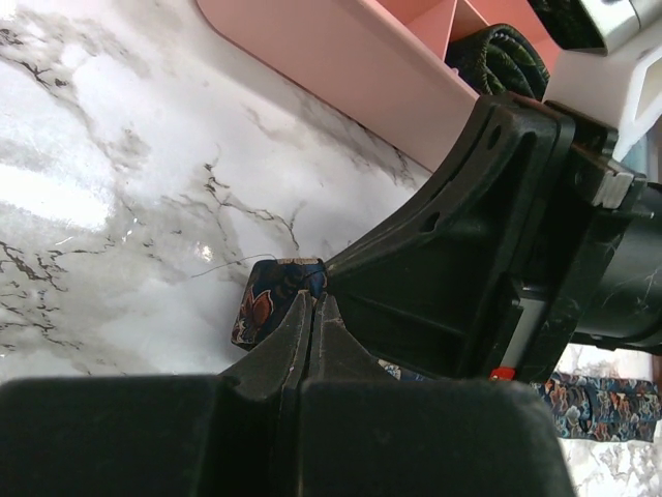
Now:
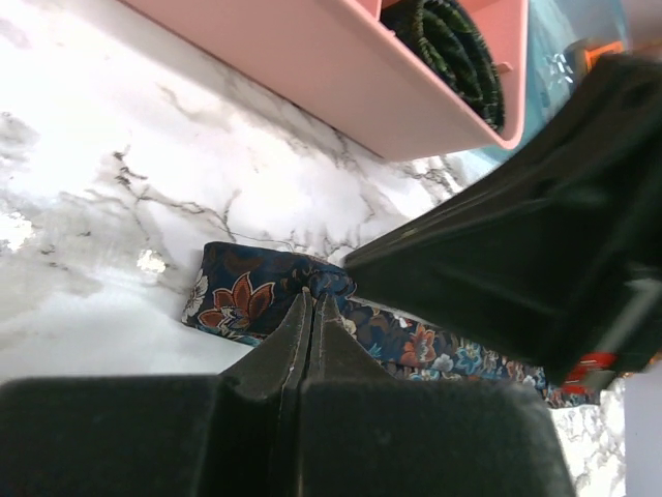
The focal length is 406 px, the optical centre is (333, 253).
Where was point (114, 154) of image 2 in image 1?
[205, 166]
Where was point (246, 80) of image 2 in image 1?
[319, 102]
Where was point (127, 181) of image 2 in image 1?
[213, 189]
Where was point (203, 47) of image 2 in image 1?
[285, 74]
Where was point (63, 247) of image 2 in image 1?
[159, 242]
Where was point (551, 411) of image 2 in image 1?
[595, 443]
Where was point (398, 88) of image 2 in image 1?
[458, 119]
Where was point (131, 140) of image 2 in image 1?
[219, 154]
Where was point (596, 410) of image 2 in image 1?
[647, 450]
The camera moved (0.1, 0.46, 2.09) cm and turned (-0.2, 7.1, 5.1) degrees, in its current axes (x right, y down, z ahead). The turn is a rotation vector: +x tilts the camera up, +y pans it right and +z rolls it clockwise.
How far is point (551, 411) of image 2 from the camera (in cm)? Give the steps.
Match in image 1: (595, 443)
Lens distortion: small
Corrected for the turn = (595, 443) rotated by (0.2, -7.1, -5.1) degrees = (543, 408)
Disparity in x = 543 − 551 = -8 px, too small to triangulate
Depth by eye ≈ 47.1 cm
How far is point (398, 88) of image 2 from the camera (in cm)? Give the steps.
Match in image 1: (458, 119)
Lens distortion: small
Corrected for the turn = (458, 119) rotated by (0.2, -7.1, -5.1) degrees = (393, 113)
Disparity in y = 113 − 88 = 25 px
Pixels from centre = 113 − 253 = -140 px
Depth = (focal length × move down − pixels from centre × move ahead) ÷ disparity = (406 × 0.46 − (-140) × 2.09) ÷ 25 = (186.76 − (-292.6)) ÷ 25 = 479.36 ÷ 25 = 19.2 cm
